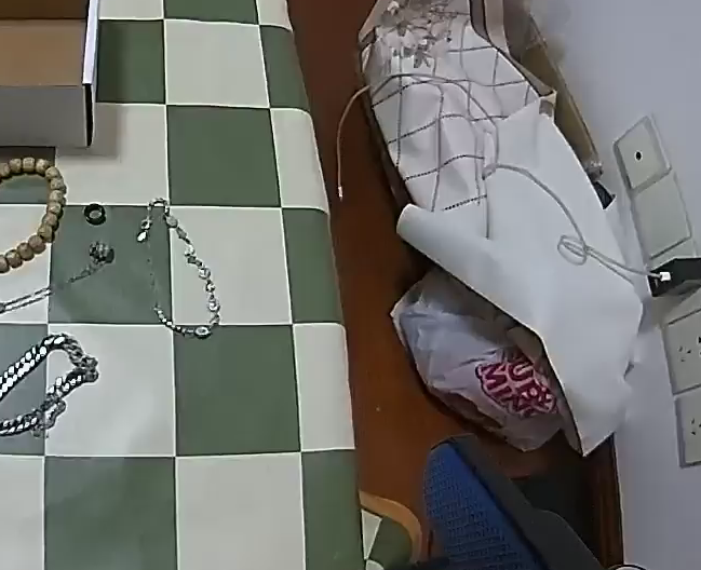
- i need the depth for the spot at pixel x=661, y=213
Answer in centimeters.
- roughly 83.1 centimeters
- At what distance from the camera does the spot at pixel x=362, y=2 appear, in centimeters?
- roughly 117.2 centimeters
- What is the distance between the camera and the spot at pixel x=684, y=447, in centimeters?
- roughly 78.9 centimeters
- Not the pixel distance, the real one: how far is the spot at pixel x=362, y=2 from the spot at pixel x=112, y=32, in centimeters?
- roughly 82.1 centimeters
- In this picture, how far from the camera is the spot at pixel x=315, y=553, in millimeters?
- roughly 382 millimeters
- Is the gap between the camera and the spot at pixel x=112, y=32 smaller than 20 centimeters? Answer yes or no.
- no
